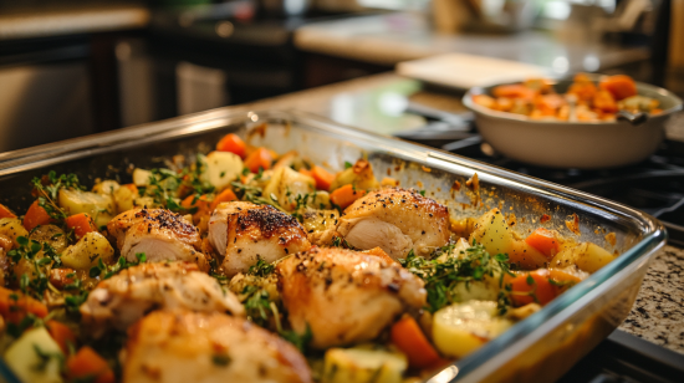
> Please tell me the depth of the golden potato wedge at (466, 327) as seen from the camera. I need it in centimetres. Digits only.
40.0
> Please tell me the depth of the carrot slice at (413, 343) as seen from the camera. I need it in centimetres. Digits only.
39.6
